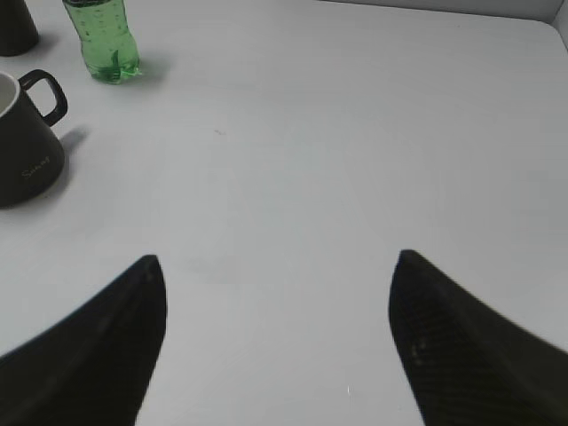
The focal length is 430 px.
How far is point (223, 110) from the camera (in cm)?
47.8
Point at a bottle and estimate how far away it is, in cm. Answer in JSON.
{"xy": [109, 49], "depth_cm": 47.2}
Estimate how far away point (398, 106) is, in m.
0.49
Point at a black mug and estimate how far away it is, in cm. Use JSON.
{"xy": [32, 155], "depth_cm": 37.6}
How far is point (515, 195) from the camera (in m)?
0.41
